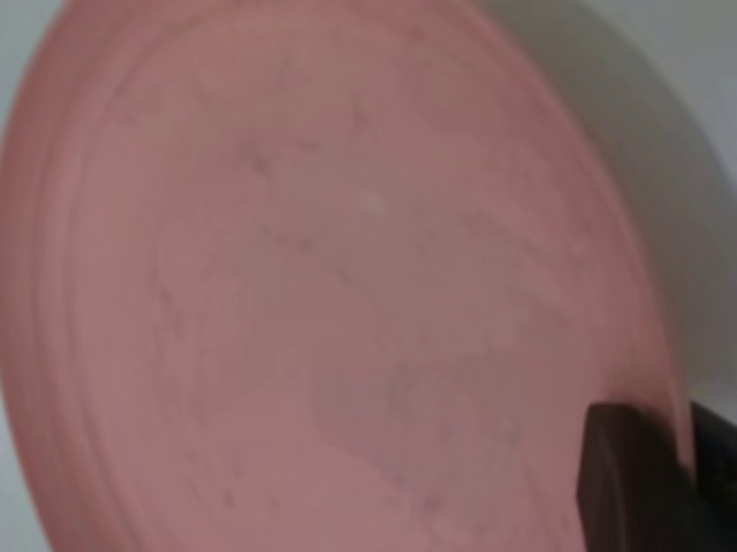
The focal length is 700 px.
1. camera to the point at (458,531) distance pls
13.8 centimetres.
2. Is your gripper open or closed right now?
It looks closed on the rim of the pink dish, with a dark finger on either side of the edge.
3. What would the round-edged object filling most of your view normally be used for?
Serving or holding food
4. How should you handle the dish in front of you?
Grip it gently but firmly by the rim and keep it level.
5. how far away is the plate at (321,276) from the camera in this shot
It's roughly 14.5 centimetres from the lens.
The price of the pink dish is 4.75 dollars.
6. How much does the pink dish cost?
4.75 dollars
